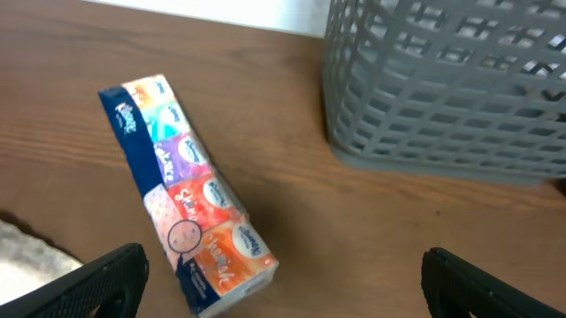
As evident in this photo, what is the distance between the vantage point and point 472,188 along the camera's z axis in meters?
0.391

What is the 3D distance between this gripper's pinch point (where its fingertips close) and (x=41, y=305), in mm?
61

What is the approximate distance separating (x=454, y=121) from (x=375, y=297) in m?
0.190

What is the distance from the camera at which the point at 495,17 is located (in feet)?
0.621

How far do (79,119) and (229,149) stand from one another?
190mm

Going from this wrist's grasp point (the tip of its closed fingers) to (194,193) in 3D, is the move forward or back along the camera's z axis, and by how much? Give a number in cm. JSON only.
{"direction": "forward", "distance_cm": 16.1}

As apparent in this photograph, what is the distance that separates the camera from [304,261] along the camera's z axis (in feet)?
0.968

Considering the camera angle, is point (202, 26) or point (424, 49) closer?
point (424, 49)

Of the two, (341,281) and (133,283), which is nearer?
(133,283)

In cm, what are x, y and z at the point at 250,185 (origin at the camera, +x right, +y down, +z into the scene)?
(-4.0, 3.0, 33.8)

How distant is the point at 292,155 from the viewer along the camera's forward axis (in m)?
0.375

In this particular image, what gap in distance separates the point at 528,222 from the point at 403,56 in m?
0.317

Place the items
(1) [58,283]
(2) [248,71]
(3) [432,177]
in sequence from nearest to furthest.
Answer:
(1) [58,283] → (3) [432,177] → (2) [248,71]

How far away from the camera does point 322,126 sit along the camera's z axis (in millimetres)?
416

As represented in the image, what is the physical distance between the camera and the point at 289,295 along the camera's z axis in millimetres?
273

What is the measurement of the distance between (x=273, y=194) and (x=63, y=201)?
21.8 centimetres

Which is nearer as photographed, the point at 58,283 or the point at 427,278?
the point at 58,283

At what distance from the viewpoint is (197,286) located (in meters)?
0.215

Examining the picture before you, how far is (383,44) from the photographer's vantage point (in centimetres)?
22.4

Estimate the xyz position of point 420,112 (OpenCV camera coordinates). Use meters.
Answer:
(0.129, -0.044, 0.273)

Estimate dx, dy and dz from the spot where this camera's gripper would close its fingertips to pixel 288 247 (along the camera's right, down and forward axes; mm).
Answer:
(5, 59, 205)

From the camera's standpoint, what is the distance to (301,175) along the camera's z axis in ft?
1.177

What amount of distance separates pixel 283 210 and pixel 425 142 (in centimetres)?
17.2

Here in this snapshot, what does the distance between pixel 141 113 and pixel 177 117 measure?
0.036m

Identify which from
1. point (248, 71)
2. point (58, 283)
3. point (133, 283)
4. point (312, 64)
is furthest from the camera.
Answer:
point (312, 64)

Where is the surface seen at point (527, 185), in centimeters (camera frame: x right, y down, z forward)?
(35.1, 3.9, 41.0)

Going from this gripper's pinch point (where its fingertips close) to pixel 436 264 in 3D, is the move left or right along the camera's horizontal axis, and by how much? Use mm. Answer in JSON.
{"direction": "right", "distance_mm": 47}
